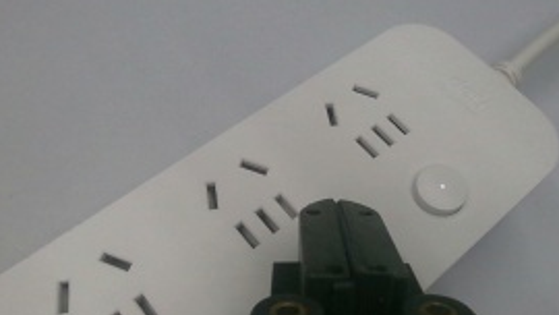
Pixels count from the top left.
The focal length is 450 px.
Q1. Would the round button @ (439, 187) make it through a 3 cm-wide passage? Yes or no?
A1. Yes

